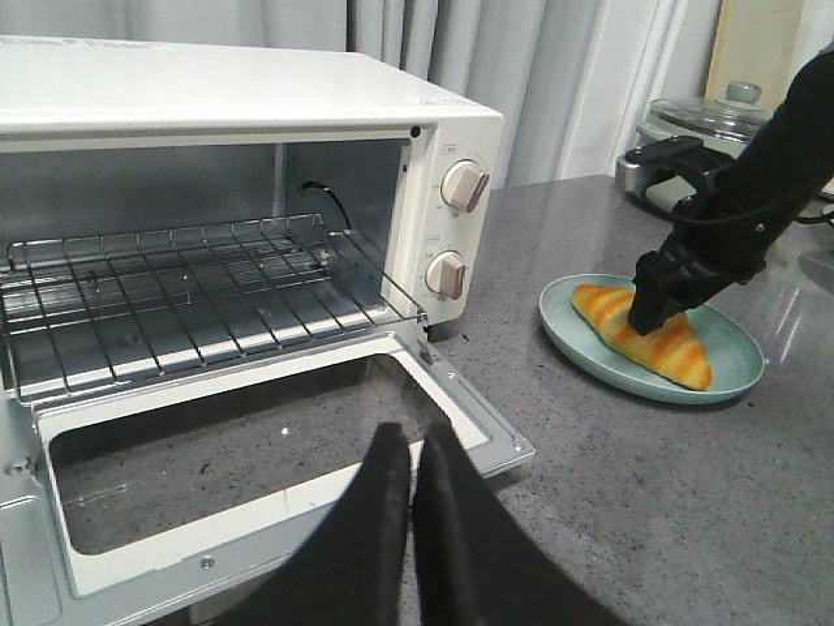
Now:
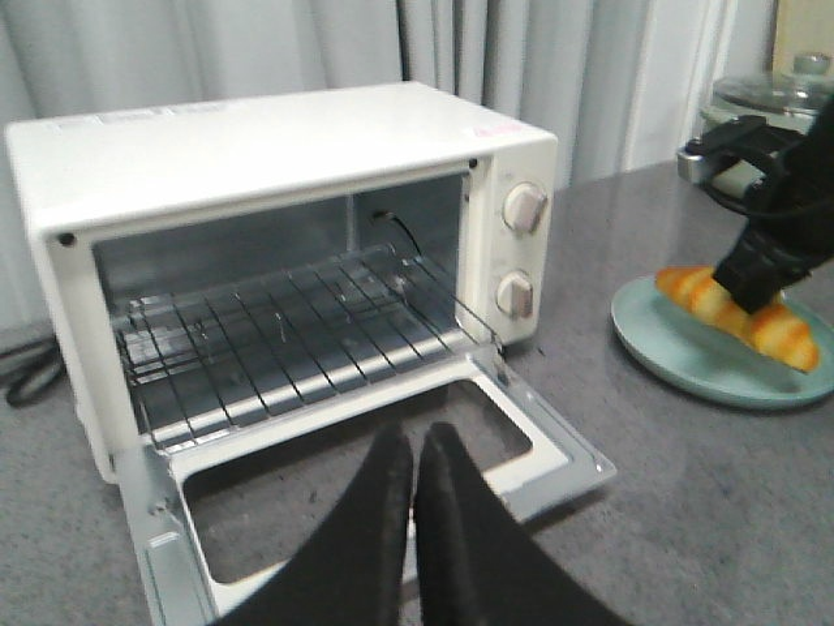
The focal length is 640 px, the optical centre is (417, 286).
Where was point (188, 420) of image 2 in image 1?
[65, 376]
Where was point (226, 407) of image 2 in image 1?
[113, 365]
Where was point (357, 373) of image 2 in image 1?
[271, 340]
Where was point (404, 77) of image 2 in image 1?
[346, 50]
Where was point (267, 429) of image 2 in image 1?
[158, 390]
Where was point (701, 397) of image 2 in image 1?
[621, 390]
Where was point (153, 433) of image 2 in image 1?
[20, 388]
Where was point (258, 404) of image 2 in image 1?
[151, 365]
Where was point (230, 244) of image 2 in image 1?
[139, 197]
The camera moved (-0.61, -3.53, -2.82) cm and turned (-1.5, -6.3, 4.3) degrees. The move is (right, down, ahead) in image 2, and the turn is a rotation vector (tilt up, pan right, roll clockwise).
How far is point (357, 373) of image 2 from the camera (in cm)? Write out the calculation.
Same point in image 1: (271, 340)
Lens distortion: small
With the camera's turn undone = (271, 340) rotated by (1.5, 6.3, -4.3) degrees = (347, 330)
Parallax in y = 330 - 373 = -43 px
Pixels from centre = 330 - 286 = 44 px
Depth = (focal length · move down - pixels from centre · move ahead) / parallax = (640 · (-3.53) - 44 · (-2.82)) / (-43) = (-2259.2 - (-124.08)) / (-43) = -2135.12 / (-43) = 49.7 cm
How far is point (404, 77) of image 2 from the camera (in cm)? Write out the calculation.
Same point in image 1: (346, 50)
Lens distortion: small
With the camera's turn undone = (346, 50) rotated by (1.5, 6.3, -4.3) degrees = (398, 36)
Parallax in y = 36 - 77 = -41 px
Pixels from centre = 36 - 286 = -250 px
Depth = (focal length · move down - pixels from centre · move ahead) / parallax = (640 · (-3.53) - (-250) · (-2.82)) / (-41) = (-2259.2 - 705) / (-41) = -2964.2 / (-41) = 72.3 cm
